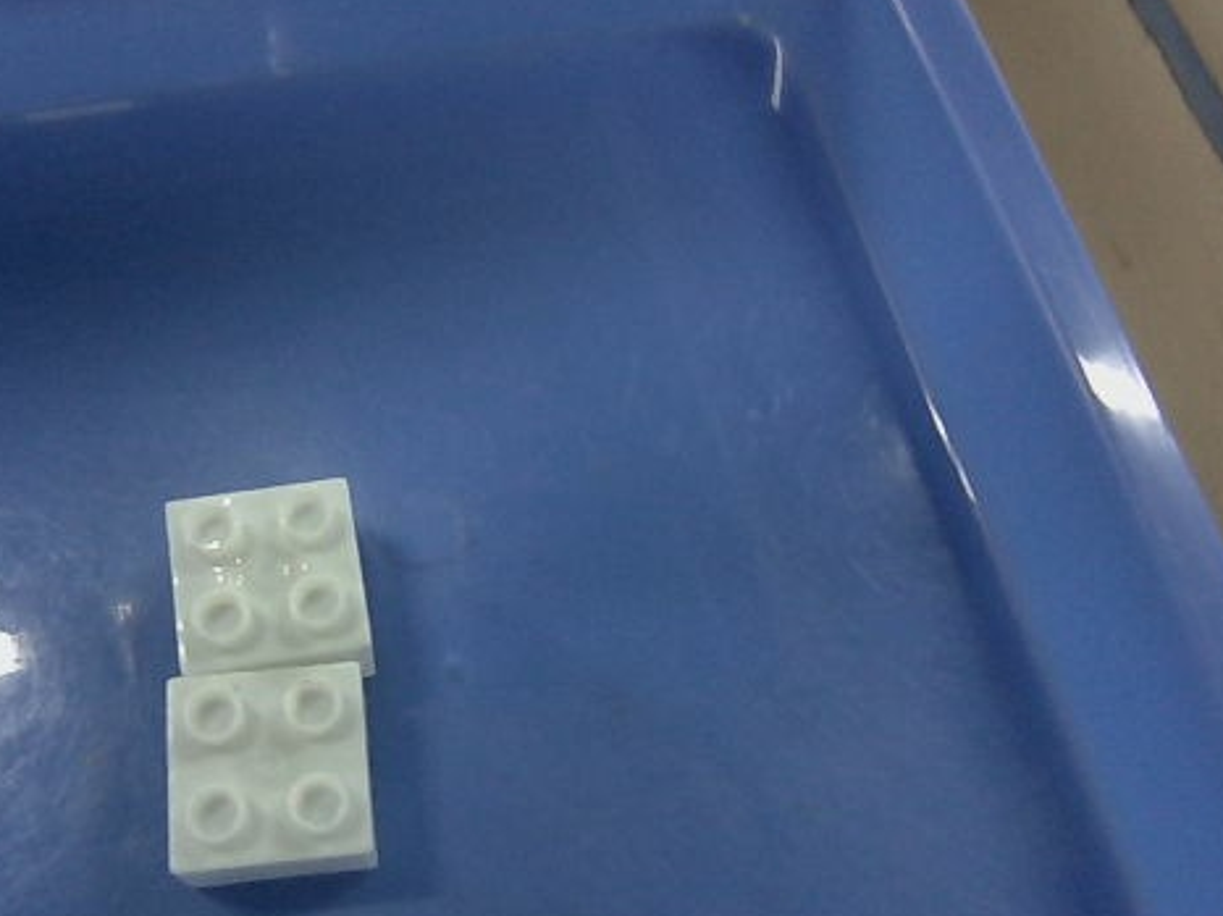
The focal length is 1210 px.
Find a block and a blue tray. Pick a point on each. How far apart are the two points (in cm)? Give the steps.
Block: pixel (271, 799), depth ≈ 19.5 cm
Blue tray: pixel (828, 654), depth ≈ 22.9 cm
Gap in the image plane ≈ 10.0 cm
Depth gap = 22.9 - 19.5 = 3.4 cm
Straight-line distance = sqrt(gap in the image plane^2 + depth gap^2) = sqrt(10.0^2 + 3.4^2) = 10.6 cm
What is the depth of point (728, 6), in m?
0.285
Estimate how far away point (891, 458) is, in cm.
24.5
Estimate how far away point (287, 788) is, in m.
0.195
